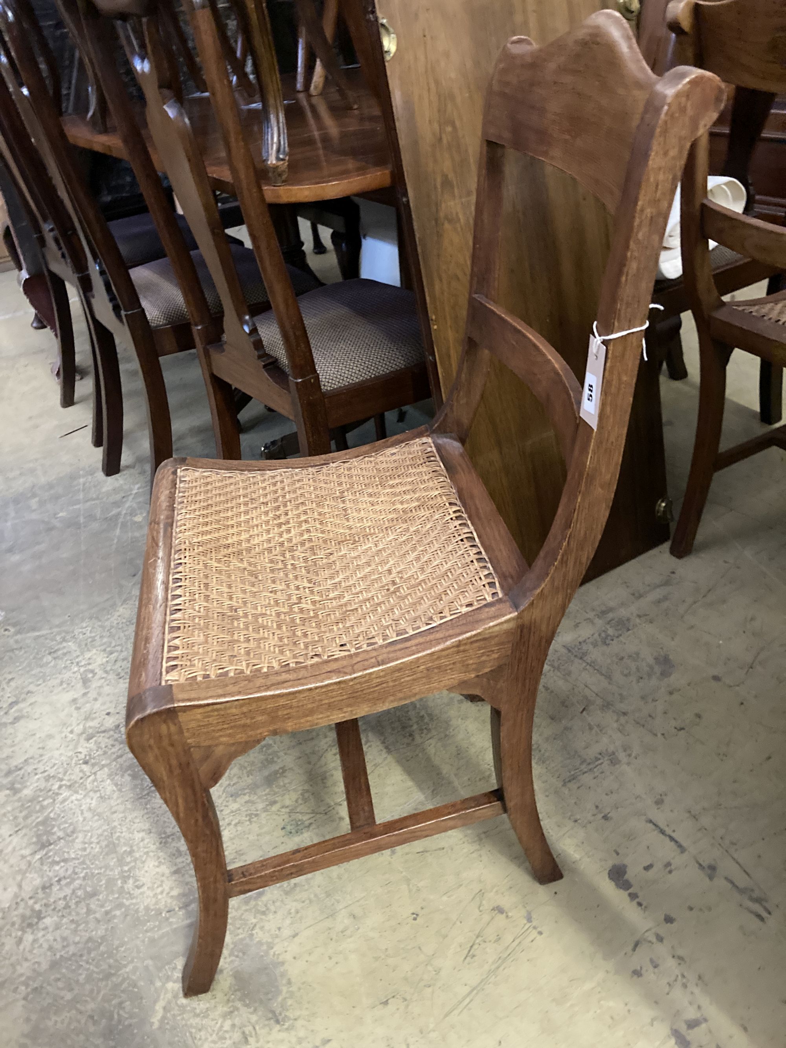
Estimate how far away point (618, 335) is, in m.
0.708
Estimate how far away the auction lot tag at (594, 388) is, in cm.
74.7
